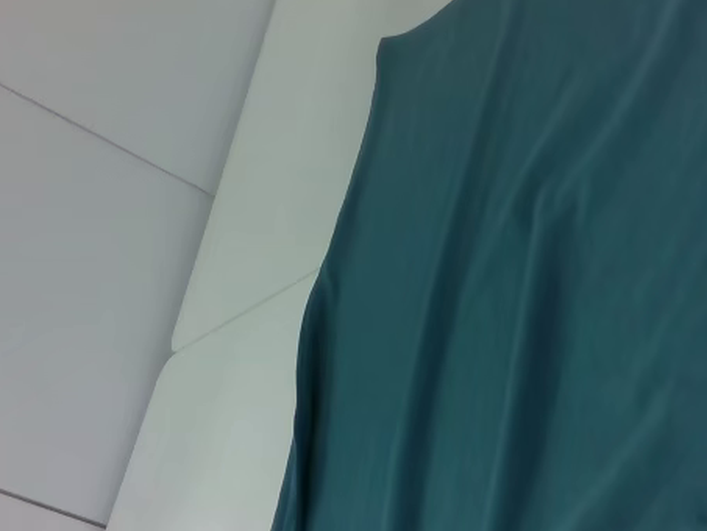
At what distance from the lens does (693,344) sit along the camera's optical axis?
0.368m

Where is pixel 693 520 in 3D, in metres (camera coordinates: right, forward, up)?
(0.116, 0.330, -0.088)

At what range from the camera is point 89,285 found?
3.221 ft

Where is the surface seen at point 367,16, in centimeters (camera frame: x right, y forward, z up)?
(1.2, 88.1, 22.7)

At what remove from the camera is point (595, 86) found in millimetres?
502

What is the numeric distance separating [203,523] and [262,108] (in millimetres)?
514

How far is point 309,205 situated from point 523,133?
0.292 metres

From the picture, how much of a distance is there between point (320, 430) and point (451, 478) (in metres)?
0.153

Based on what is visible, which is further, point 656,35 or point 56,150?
point 56,150

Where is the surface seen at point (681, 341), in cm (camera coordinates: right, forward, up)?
(12.6, 37.3, -3.0)

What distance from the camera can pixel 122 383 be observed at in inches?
37.99

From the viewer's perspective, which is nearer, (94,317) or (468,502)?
(468,502)

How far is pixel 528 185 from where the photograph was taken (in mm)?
506

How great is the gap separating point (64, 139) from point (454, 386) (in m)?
0.672

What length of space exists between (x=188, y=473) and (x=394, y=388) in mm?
304

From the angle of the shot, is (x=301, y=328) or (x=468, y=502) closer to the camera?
(x=468, y=502)

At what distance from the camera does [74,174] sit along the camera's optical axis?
3.320ft

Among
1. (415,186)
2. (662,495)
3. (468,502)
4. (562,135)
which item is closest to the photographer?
(662,495)

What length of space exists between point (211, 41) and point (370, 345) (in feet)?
2.209

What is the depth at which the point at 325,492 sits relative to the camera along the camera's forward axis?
0.554 m

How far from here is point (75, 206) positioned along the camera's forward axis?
1002 mm

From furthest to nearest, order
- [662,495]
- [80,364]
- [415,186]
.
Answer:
[80,364] > [415,186] > [662,495]

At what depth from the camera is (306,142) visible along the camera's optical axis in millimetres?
878
